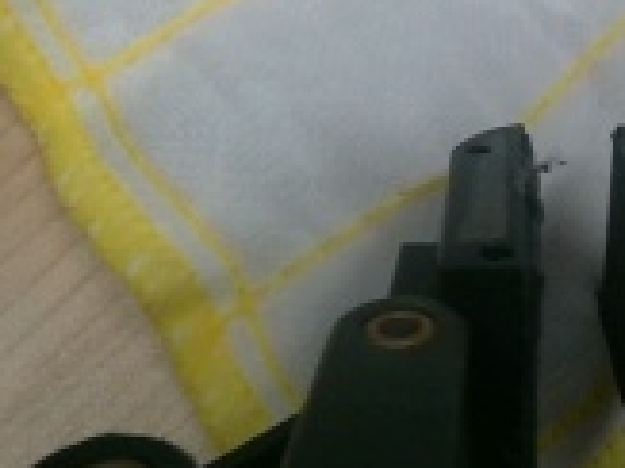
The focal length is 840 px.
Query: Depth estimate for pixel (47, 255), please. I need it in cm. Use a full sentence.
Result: The estimated depth of pixel (47, 255) from the camera is 12.4 cm.
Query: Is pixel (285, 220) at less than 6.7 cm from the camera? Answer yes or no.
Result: no
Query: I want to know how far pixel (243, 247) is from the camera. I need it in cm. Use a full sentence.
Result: In this image, the depth of pixel (243, 247) is roughly 11.8 cm.
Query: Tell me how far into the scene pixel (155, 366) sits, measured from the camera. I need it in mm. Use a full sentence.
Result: In camera coordinates, pixel (155, 366) has a depth of 115 mm.
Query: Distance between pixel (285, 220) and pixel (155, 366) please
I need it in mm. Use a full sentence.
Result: The distance separating pixel (285, 220) and pixel (155, 366) is roughly 25 mm.
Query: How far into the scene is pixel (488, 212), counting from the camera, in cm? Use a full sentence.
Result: Measured from the camera, pixel (488, 212) is 8.0 cm away.
